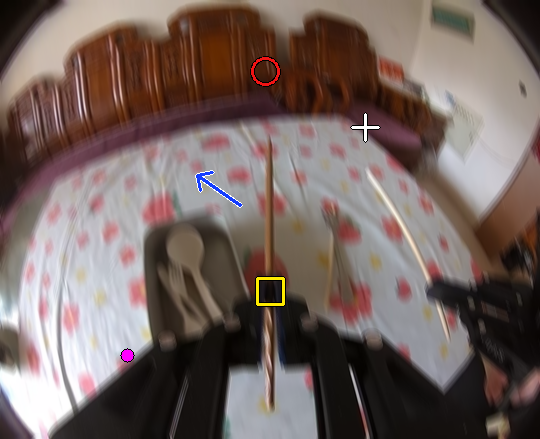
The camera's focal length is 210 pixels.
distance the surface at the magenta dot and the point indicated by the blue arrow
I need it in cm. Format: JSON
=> {"estimate_cm": 36.8}
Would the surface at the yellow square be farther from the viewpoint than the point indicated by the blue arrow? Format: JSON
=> {"estimate": false}
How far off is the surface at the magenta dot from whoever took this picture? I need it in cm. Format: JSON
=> {"estimate_cm": 19.6}
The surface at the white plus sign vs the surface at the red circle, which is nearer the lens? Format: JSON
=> {"estimate": "surface at the white plus sign"}
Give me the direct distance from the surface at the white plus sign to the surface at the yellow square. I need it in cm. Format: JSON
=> {"estimate_cm": 100.3}
